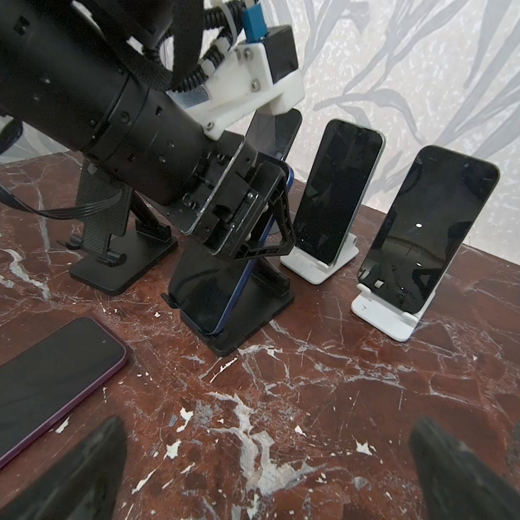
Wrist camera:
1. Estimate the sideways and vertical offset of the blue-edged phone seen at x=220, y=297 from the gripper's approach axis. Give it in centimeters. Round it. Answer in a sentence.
Aligning the claw with the blue-edged phone seen at x=220, y=297 in the end effector's frame takes 4 cm to the left and 5 cm down.
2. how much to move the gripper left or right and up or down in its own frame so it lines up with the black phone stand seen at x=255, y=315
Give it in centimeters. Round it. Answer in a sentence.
The sideways and vertical offset from the gripper's axis to the black phone stand seen at x=255, y=315 is 1 cm to the left and 10 cm down.
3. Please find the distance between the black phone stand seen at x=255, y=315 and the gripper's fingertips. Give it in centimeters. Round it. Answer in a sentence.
The Euclidean distance from the gripper fingertips to the black phone stand seen at x=255, y=315 is 21 cm.
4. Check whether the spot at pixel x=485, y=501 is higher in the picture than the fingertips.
No.
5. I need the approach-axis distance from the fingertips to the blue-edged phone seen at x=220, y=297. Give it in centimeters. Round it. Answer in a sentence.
The approach-axis offset between the TCP and the blue-edged phone seen at x=220, y=297 is 14 cm.
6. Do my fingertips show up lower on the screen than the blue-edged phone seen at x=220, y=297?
Yes.
